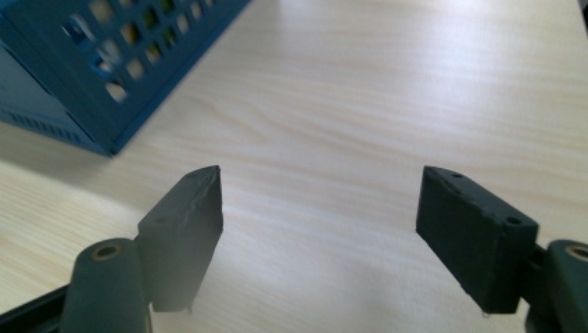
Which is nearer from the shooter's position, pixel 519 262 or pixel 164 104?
pixel 519 262

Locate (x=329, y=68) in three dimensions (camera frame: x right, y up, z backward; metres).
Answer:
(0.026, 0.071, -0.219)

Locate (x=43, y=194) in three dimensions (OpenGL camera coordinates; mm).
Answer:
(-140, -16, -167)

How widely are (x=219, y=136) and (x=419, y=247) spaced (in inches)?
5.01

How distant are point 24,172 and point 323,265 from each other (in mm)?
182

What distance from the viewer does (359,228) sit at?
0.15 metres

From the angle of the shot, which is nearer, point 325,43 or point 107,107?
point 107,107

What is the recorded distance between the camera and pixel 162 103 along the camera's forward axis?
8.08 inches

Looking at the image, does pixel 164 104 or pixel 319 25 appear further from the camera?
pixel 319 25

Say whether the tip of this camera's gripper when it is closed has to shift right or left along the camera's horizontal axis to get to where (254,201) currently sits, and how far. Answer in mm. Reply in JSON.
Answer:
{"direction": "left", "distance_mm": 29}

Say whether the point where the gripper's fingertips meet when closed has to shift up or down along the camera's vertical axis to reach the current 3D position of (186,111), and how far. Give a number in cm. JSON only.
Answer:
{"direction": "up", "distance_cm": 4.3}

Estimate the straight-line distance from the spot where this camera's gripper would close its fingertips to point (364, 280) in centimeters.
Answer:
5.6

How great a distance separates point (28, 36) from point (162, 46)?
81mm

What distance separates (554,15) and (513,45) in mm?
59

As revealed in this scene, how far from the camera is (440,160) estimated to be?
0.559 ft

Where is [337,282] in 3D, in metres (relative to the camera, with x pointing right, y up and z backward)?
(0.020, -0.052, -0.135)

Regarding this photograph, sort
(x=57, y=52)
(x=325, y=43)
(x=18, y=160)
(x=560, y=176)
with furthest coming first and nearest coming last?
1. (x=325, y=43)
2. (x=18, y=160)
3. (x=560, y=176)
4. (x=57, y=52)

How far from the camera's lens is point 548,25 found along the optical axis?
0.24m

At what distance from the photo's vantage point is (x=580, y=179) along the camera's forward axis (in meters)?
0.16

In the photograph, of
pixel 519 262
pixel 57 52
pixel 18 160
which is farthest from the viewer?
pixel 18 160

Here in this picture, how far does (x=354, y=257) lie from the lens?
14.2 centimetres

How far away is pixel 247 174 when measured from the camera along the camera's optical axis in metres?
0.17

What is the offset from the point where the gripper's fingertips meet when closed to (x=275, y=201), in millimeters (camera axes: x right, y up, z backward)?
(-18, -12, -47)

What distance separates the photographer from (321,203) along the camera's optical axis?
0.518 feet

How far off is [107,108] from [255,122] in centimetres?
8.5

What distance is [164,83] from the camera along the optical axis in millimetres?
209

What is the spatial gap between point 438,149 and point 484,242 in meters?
0.12
